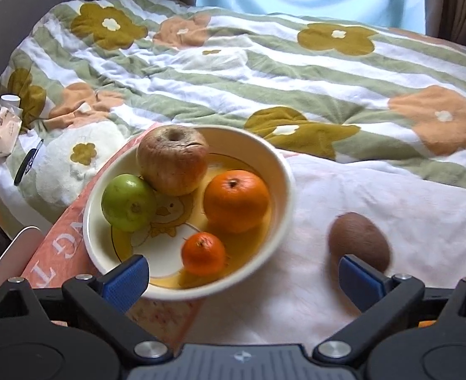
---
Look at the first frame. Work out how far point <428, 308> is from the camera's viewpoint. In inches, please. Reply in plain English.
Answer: The distance from the camera to point <428, 308> is 3 in.
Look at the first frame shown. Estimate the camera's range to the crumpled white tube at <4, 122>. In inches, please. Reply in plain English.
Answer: From the lens, the crumpled white tube at <4, 122> is about 29 in away.
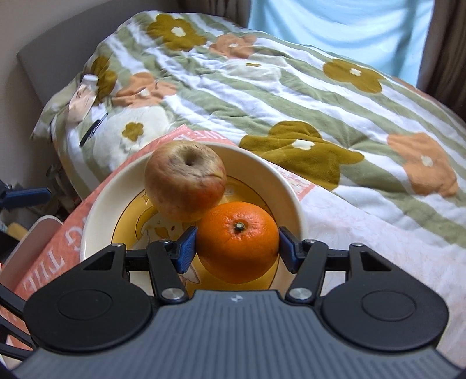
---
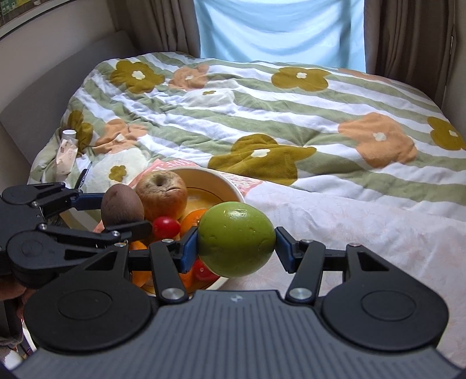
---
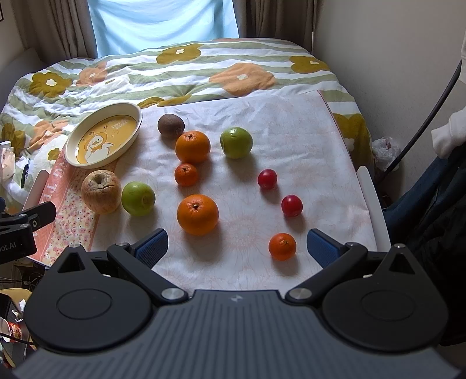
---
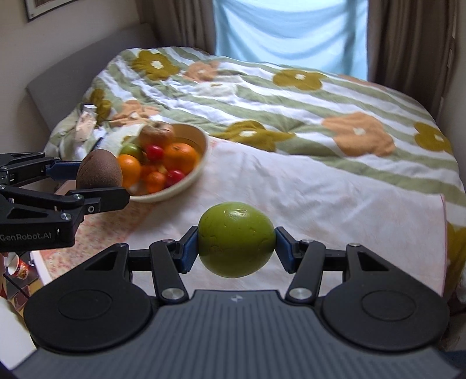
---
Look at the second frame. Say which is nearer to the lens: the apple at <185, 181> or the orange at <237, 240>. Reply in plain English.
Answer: Checking the apple at <185, 181> against the orange at <237, 240>, the one with less depth is the orange.
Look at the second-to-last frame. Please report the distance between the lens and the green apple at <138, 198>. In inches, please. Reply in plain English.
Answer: The camera's distance to the green apple at <138, 198> comes out to 11 in.
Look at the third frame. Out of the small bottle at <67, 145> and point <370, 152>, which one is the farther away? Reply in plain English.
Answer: Comparing how far the small bottle at <67, 145> and point <370, 152> are from the camera, the farther is the small bottle at <67, 145>.
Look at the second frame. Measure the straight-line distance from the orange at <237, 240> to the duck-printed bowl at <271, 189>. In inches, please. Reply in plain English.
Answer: As the crow flies, the orange at <237, 240> to the duck-printed bowl at <271, 189> is 4 in.
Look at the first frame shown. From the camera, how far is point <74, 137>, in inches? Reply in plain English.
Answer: Judging by eye, point <74, 137> is 28 in from the camera.
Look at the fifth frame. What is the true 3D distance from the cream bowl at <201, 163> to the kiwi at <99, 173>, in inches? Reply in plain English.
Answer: As the crow flies, the cream bowl at <201, 163> to the kiwi at <99, 173> is 8 in.
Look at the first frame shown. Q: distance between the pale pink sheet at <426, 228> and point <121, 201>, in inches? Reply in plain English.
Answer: In the real scene, the pale pink sheet at <426, 228> and point <121, 201> are separated by 11 in, point to point.
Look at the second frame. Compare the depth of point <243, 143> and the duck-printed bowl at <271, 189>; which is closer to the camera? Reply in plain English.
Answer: When point <243, 143> and the duck-printed bowl at <271, 189> are compared by distance to the camera, the closer is the duck-printed bowl at <271, 189>.
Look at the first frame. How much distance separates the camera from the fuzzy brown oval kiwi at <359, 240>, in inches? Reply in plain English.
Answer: The depth of the fuzzy brown oval kiwi at <359, 240> is 9 in.
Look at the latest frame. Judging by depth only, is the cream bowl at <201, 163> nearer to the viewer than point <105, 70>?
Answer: yes
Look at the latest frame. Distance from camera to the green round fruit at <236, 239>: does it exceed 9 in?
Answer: no
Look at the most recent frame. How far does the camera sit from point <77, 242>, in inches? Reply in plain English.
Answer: The range from the camera to point <77, 242> is 11 in.
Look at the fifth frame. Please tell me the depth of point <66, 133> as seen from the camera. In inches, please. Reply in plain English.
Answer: In camera coordinates, point <66, 133> has a depth of 36 in.
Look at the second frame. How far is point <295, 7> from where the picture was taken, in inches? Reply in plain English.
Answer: Point <295, 7> sits 38 in from the camera.
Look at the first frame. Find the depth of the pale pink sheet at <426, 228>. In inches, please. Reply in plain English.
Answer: The pale pink sheet at <426, 228> is at a depth of 10 in.
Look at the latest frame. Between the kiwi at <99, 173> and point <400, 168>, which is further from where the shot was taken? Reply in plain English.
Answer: Ranking point <400, 168> and the kiwi at <99, 173> by depth, the farther comes out as point <400, 168>.
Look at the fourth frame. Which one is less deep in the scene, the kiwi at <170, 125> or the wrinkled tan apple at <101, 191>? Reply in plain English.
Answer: Measured from the camera, the closer of the kiwi at <170, 125> and the wrinkled tan apple at <101, 191> is the wrinkled tan apple.
